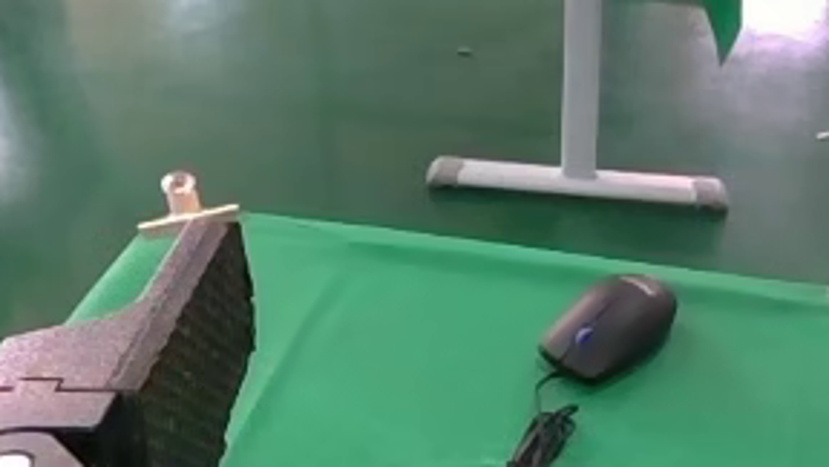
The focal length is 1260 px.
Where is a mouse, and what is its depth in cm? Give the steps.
Location: (611, 324)
Edges: (578, 296), (643, 362)
Size in the image = sqrt((643 - 578)^2 + (362 - 296)^2) = 93 px
Real size: about 6.2 cm
Distance = focal length * real size / size in the image = 1260 * 6.2 / 93 = 84.0 cm
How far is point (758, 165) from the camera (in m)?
2.320
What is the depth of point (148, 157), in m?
2.295
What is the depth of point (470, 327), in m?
0.870
